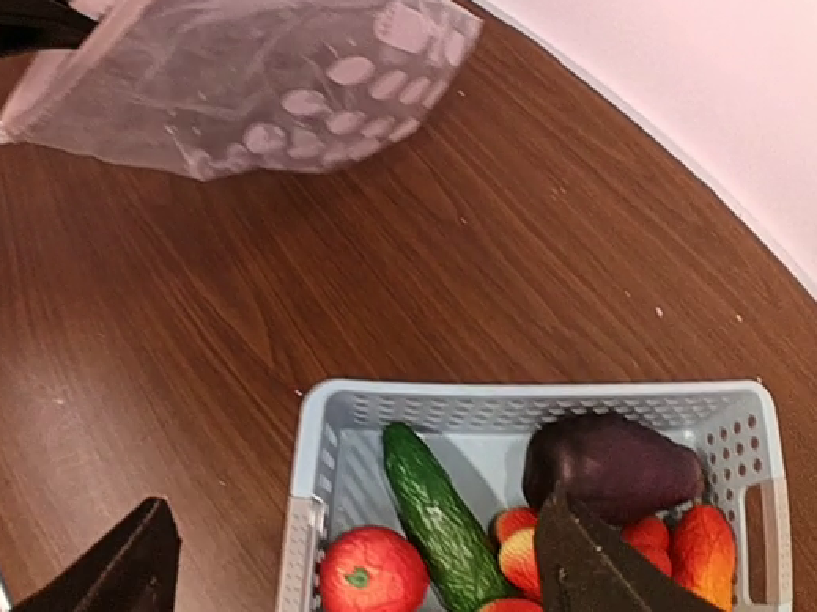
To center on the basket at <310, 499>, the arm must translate left.
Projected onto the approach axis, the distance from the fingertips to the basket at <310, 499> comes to 11.2 centimeters.
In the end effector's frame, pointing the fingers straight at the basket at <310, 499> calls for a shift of 2.1 centimeters to the left and 12.9 centimeters down.
